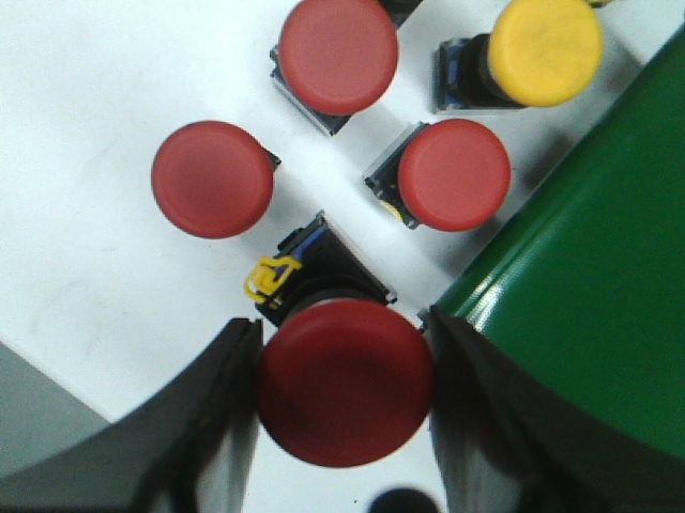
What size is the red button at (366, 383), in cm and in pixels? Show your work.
True size: about 3.7 cm
Endpoints: (258, 383), (432, 383)
Size in the image = 432 - 258 = 174 px
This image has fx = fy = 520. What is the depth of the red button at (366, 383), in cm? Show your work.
Distance = focal length * true size / size in the image = 520 * 3.7 / 174 = 11.1 cm
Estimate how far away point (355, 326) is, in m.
0.109
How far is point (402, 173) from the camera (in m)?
0.175
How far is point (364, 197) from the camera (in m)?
0.248
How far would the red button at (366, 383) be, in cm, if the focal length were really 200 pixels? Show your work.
Distance = focal length * true size / size in the image = 200 * 3.7 / 174 = 4.3 cm
